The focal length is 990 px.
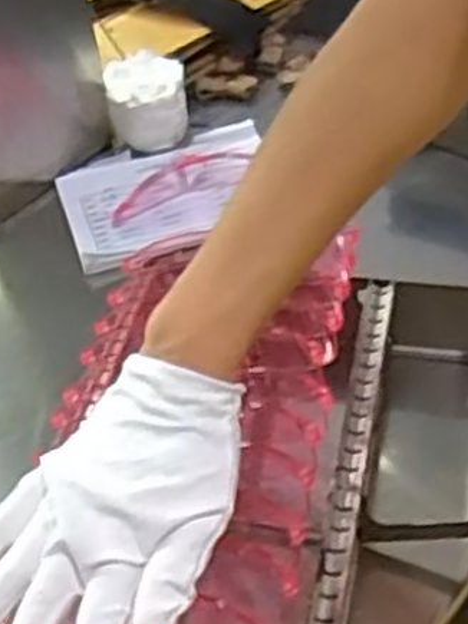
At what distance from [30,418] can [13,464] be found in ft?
0.118

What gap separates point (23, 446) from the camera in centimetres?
62.7

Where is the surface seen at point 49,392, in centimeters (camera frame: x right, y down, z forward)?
(-12.3, 5.4, 65.9)

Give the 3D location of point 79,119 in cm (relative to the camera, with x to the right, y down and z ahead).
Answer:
(-13.2, -16.4, 84.1)

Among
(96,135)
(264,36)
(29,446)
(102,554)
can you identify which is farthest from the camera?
(264,36)

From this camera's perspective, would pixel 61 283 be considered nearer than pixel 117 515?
No

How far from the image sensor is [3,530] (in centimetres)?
44.4

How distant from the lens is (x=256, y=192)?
43.8cm

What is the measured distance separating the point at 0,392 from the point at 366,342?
244mm

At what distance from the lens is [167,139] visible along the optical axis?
0.841 metres

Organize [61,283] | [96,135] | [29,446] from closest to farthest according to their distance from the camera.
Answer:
[29,446] → [61,283] → [96,135]

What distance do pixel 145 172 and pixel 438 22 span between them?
440mm

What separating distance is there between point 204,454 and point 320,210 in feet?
0.387

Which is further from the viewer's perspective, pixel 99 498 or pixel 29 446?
pixel 29 446

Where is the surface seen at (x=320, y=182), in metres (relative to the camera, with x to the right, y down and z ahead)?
(0.038, -0.056, 0.431)

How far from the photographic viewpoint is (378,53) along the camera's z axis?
0.417 meters

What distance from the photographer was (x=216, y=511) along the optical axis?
42.3 cm

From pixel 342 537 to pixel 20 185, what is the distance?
18.18 inches

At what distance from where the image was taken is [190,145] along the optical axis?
839 millimetres

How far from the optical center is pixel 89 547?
0.417 metres

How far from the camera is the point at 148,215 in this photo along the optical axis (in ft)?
2.531

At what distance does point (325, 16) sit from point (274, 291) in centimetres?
61.1

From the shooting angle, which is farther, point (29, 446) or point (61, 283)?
point (61, 283)
